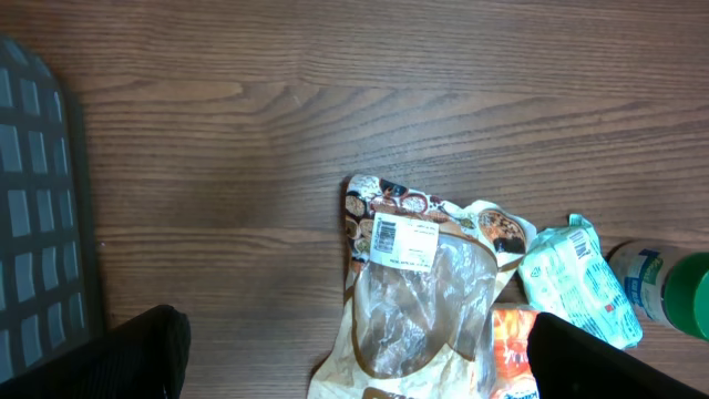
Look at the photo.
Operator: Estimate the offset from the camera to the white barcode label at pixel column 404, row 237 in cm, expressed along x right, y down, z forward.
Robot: (3.6, 2.8, 27.0)
